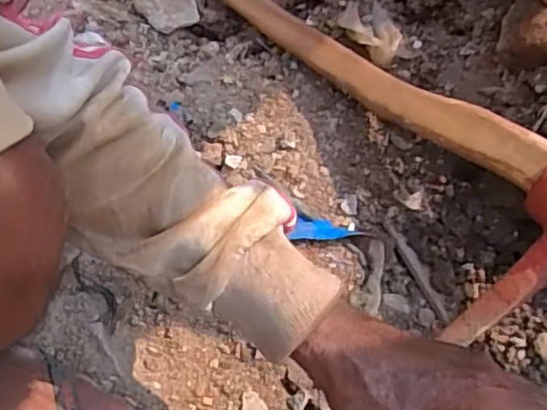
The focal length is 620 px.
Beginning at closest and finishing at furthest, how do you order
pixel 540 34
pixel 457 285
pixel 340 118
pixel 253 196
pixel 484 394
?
pixel 484 394 < pixel 253 196 < pixel 540 34 < pixel 457 285 < pixel 340 118

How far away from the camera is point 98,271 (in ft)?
1.919

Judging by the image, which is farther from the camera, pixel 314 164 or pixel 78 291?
pixel 314 164

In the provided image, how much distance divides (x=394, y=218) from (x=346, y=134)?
10.0 centimetres

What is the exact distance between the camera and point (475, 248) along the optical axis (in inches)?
23.48

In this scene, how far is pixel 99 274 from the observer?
0.584m

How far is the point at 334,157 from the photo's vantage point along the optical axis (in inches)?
25.41

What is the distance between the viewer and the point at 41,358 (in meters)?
0.504

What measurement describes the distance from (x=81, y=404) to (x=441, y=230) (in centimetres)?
36.6

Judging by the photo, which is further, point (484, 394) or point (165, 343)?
point (165, 343)

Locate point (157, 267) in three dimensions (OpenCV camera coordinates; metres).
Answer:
(-0.067, 0.036, 0.355)

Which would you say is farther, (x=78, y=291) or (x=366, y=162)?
(x=366, y=162)

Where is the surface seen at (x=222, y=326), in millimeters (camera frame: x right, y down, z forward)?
(-47, 112, 570)

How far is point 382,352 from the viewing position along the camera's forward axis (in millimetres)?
331

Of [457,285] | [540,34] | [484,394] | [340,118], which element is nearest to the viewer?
[484,394]

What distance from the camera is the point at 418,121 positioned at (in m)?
0.565

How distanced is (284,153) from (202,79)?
145 millimetres

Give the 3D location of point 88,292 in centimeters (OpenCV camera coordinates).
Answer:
(-17.6, 8.4, 57.7)

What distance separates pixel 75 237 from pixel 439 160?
0.376 m

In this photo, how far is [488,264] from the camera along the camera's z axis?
58.9 cm

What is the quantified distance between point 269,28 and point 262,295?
44.6 cm

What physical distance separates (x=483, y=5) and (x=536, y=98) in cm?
11.4

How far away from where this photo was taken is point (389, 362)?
0.327m
